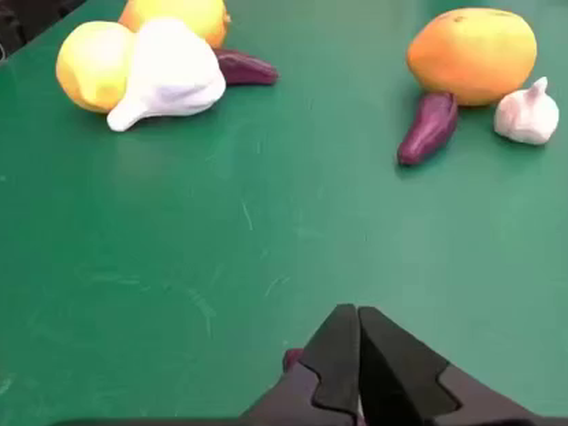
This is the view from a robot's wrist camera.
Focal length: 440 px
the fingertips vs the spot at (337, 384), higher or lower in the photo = Higher
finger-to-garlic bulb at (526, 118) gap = 8 inches
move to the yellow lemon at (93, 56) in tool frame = Left by 6 inches, up by 3 inches, forward by 7 inches
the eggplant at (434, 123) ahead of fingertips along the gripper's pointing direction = 6 inches
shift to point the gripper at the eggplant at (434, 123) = Right by 2 inches, up by 1 inch
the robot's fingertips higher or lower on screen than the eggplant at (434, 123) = Lower
